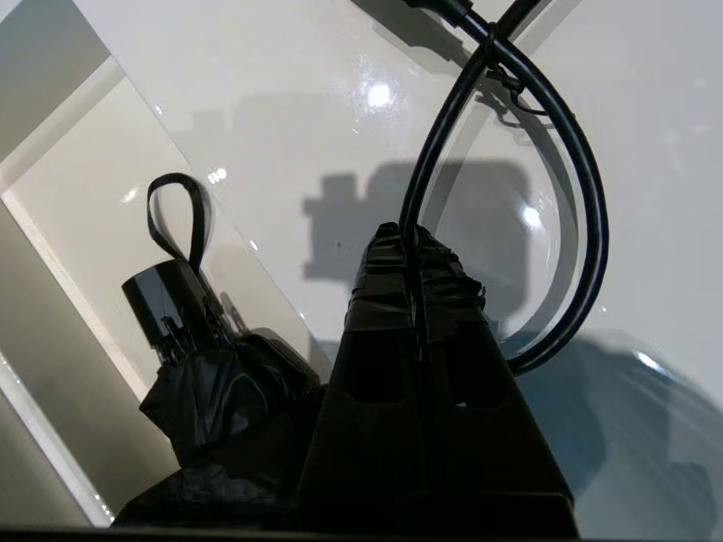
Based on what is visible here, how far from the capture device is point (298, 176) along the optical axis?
6.18 inches

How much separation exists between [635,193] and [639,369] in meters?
0.050

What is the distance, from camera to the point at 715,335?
14.0 centimetres

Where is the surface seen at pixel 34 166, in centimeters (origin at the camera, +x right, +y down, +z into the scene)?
(-20.3, -6.5, 31.2)

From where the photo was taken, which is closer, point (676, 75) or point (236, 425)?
point (676, 75)

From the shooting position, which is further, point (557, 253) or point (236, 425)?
point (236, 425)

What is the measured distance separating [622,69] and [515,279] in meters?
0.065

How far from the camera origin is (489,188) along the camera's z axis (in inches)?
5.93

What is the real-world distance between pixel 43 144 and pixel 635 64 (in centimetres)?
31.8

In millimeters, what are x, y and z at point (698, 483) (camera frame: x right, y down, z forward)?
(97, 62, 147)

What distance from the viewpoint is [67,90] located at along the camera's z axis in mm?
292

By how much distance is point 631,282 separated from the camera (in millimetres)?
144

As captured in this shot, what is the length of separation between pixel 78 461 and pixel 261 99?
0.217 meters

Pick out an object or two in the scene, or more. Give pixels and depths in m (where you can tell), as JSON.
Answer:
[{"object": "umbrella", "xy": [208, 382], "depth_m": 0.241}, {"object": "looped black cable", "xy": [597, 224]}]

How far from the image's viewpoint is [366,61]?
151mm

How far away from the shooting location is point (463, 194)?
152 millimetres

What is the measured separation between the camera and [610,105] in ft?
0.465
